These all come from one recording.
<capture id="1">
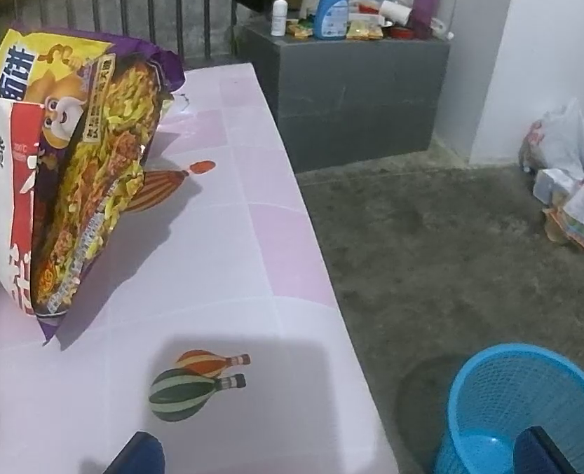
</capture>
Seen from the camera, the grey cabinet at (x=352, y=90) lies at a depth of 1154 mm.
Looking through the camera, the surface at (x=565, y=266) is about 981 mm away.
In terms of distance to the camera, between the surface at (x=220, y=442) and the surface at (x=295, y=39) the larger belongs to the surface at (x=295, y=39).
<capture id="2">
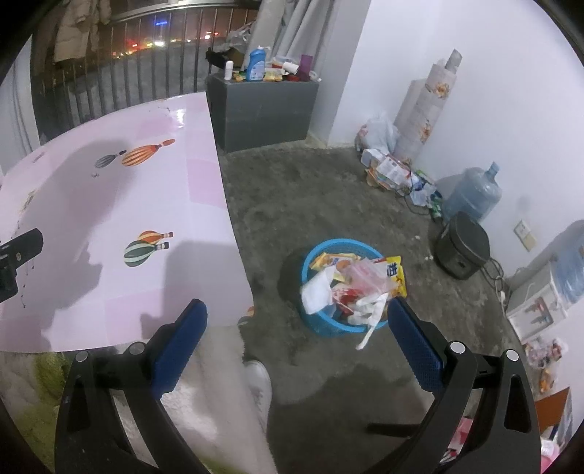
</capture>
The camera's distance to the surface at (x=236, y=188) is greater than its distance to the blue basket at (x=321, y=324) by 432 mm.
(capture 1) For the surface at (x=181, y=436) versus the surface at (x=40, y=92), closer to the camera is the surface at (x=181, y=436).
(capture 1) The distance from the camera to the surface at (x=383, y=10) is 1145 mm.
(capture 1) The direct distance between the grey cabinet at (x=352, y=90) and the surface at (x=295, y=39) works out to 216 mm.
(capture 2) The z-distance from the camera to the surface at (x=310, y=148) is 1296 mm.
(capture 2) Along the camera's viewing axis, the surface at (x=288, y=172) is 1088 mm out.
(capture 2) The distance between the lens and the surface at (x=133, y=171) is 247 mm.
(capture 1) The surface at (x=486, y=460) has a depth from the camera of 577 mm.
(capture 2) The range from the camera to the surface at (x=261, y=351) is 580 mm.
